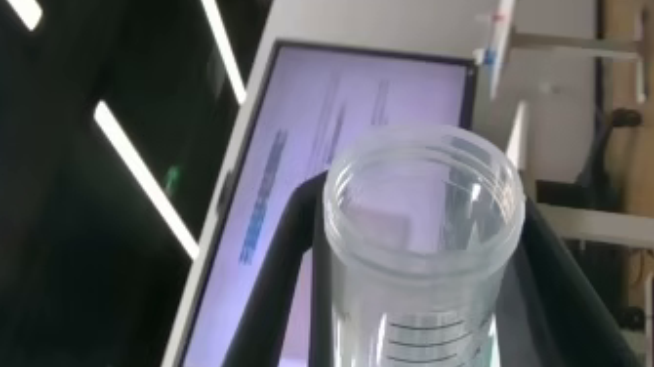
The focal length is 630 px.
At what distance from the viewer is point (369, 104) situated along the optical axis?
3375mm

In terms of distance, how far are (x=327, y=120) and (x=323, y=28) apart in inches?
33.82

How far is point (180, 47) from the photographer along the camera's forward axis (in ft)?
16.408

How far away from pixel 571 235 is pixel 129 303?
382.0cm

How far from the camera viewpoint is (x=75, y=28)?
162.67 inches

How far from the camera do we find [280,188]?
3.228 meters

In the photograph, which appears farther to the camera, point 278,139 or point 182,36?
point 182,36

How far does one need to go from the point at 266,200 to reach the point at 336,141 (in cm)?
47.3

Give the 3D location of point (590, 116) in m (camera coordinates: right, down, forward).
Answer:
(1.540, -0.390, 3.640)

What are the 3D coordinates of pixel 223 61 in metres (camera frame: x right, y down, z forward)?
(-0.866, -1.023, 5.455)

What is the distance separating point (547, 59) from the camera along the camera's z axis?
12.646ft

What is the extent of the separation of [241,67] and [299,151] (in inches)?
96.02

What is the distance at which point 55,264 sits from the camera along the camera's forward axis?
13.458ft

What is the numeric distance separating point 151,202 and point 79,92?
1.004m

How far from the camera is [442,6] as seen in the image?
153.74 inches

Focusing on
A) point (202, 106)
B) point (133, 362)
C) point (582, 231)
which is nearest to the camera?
point (582, 231)

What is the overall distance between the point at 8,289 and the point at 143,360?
1355 mm

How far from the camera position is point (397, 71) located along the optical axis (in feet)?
11.304

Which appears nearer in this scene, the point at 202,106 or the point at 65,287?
the point at 65,287

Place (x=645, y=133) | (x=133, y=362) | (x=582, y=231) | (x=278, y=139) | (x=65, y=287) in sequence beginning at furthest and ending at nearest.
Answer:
1. (x=133, y=362)
2. (x=65, y=287)
3. (x=278, y=139)
4. (x=645, y=133)
5. (x=582, y=231)

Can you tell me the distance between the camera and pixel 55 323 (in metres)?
4.127

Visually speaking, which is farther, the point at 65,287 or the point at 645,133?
the point at 65,287

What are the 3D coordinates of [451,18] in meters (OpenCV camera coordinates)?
(0.762, -0.993, 3.857)
